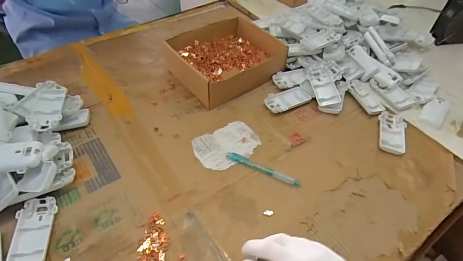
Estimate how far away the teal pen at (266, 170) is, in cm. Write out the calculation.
Edge pixels: (226, 153), (300, 184)
Actual size parallel to the image plane: about 13.6 cm
Size in pixels = sqrt((300 - 226)^2 + (184 - 153)^2) = 80 px
Focal length: about 300 px
Depth = focal length * actual size / size in pixels = 300 * 13.6 / 80 = 51.0 cm
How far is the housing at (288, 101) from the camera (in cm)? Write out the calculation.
Edge pixels: (266, 106), (308, 94)
Actual size parallel to the image plane: about 9.2 cm
Size in pixels = sqrt((308 - 266)^2 + (106 - 94)^2) = 44 px
Depth = focal length * actual size / size in pixels = 300 * 9.2 / 44 = 62.7 cm
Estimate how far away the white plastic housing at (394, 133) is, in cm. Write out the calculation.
Edge pixels: (392, 113), (392, 154)
Actual size parallel to the image plane: about 7.7 cm
Size in pixels = 154 - 113 = 41 px
Depth = focal length * actual size / size in pixels = 300 * 7.7 / 41 = 56.3 cm
